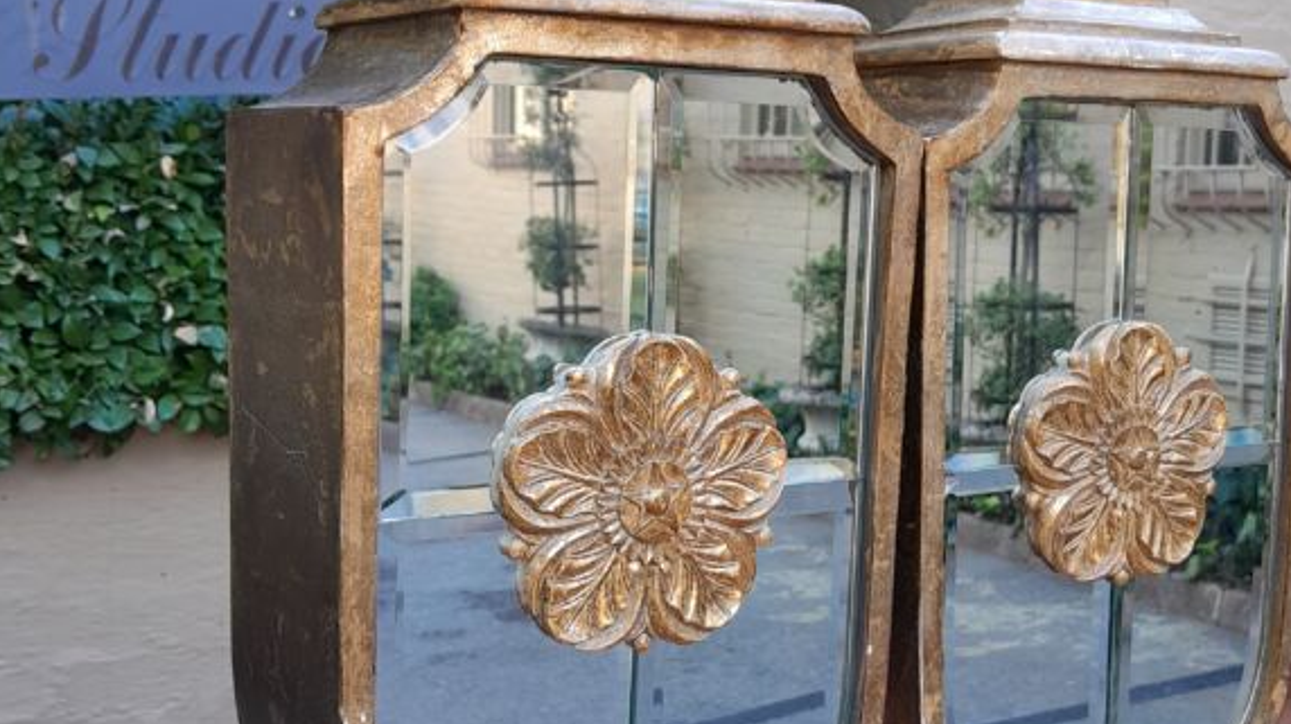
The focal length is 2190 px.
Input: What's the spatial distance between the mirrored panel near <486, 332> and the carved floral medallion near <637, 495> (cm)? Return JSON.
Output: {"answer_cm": 7.6}
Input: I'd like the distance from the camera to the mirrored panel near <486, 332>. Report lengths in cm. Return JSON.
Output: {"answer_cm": 74.7}
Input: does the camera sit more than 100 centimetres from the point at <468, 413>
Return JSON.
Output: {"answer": false}
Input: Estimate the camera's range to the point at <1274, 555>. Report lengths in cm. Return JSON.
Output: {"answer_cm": 94.6}
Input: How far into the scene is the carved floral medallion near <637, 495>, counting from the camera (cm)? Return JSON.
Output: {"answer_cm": 75.4}
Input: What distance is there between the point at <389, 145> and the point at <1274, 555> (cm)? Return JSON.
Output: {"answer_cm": 45.3}
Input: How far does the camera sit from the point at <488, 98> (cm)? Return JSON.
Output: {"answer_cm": 72.0}
